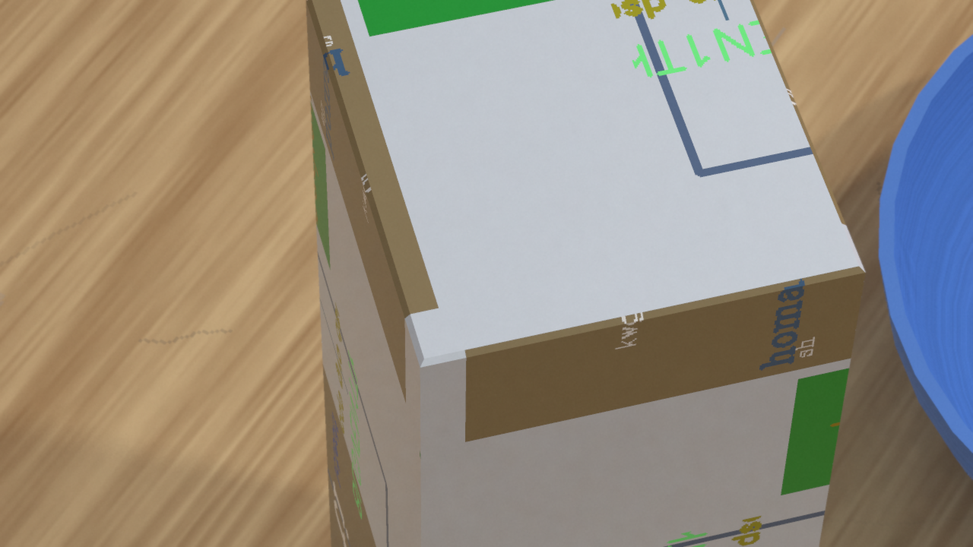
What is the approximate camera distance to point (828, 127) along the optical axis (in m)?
0.761

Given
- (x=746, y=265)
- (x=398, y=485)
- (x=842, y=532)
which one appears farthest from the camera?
(x=842, y=532)

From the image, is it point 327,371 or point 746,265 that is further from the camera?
point 327,371

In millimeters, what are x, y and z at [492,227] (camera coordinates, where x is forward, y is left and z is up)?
(500, -1, 7)

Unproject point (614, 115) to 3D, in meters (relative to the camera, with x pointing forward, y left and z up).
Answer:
(0.513, -0.019, 0.024)

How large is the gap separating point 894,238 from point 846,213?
6.6 cm

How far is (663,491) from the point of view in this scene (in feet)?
1.742

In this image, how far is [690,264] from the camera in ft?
1.629

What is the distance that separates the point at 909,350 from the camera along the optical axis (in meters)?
0.665

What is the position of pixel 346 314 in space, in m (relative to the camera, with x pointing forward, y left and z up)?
(0.557, 0.023, -0.007)

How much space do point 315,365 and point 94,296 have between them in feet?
0.165

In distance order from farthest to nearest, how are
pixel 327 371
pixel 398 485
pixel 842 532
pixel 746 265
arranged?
1. pixel 842 532
2. pixel 327 371
3. pixel 398 485
4. pixel 746 265

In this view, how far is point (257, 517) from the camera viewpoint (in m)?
0.700

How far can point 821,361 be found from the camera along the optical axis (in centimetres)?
51.3

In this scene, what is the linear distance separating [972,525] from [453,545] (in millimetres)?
202

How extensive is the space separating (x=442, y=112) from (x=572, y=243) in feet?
0.101

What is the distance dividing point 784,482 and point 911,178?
17.6 cm

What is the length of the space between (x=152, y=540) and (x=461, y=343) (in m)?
0.222

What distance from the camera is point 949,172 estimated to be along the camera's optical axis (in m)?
0.716

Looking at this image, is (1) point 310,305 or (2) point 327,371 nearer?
(2) point 327,371

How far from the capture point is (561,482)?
20.51 inches

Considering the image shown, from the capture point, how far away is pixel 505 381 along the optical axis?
1.624 ft
